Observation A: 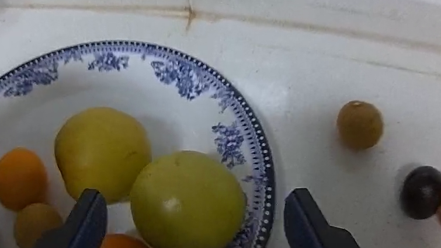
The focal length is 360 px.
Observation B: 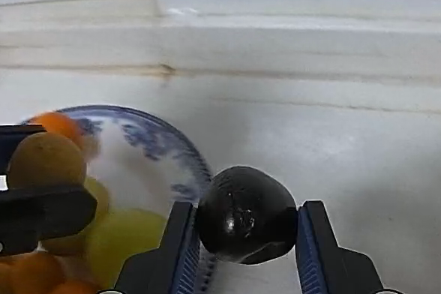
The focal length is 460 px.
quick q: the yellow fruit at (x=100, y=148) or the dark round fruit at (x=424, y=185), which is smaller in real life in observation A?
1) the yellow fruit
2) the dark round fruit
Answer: 2)
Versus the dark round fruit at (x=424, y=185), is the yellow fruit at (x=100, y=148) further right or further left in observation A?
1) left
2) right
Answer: 1)
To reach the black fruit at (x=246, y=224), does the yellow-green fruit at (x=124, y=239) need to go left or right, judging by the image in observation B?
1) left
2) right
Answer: 2)
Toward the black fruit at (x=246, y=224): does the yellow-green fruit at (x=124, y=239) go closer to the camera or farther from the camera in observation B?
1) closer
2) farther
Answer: 1)
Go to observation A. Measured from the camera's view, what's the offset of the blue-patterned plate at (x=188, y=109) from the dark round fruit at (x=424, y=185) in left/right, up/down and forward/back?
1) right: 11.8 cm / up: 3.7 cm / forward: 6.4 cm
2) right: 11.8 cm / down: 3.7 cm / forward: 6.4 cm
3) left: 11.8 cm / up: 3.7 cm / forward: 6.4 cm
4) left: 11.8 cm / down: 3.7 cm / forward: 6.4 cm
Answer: 3)
